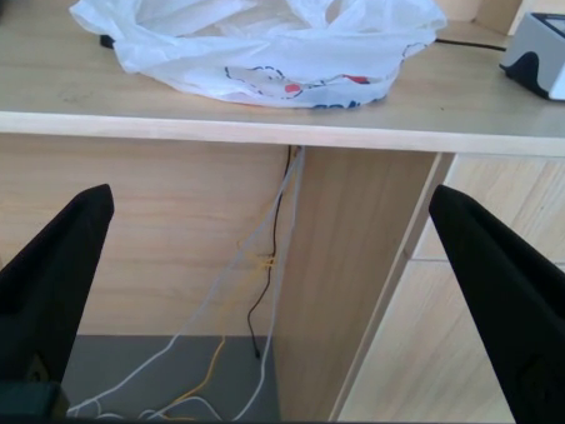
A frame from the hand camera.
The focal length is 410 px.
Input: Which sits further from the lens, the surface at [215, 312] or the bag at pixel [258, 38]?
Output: the surface at [215, 312]
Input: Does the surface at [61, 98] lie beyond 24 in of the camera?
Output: no
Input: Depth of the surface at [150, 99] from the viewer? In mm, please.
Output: about 351 mm
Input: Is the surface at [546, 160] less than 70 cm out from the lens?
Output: yes
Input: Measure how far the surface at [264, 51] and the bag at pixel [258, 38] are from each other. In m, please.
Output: about 0.012 m
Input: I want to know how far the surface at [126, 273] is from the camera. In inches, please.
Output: about 40.3 in
